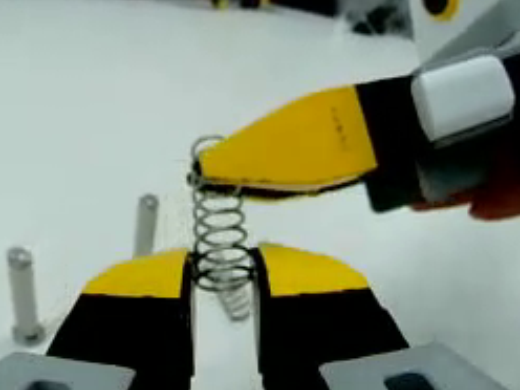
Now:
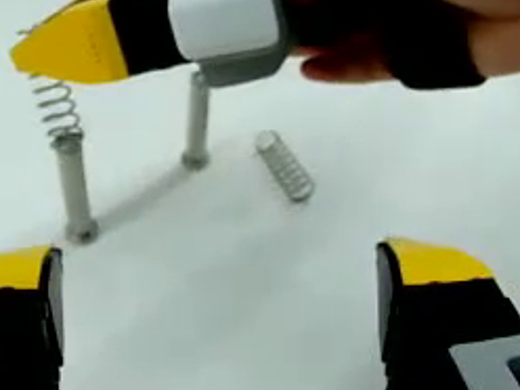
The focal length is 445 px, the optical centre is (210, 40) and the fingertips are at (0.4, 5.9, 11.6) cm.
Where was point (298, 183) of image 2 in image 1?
[239, 303]
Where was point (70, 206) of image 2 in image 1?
[18, 309]
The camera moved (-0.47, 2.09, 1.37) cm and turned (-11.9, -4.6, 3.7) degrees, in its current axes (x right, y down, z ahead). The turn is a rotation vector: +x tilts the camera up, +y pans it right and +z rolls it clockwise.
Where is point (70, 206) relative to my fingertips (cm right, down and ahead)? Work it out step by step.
In image 1: (18, 309)
Lens distortion: too large to triangulate
Depth by eye ~ 18.3 cm
Right of the camera ~ -6.3 cm
Down from the camera ~ 7.5 cm
From the fingertips = (right, down, depth) - fingertips = (-6.3, 7.5, 18.3) - (0.4, 5.9, 11.6) = (-6.7, 1.6, 6.7) cm
Between the fingers? no
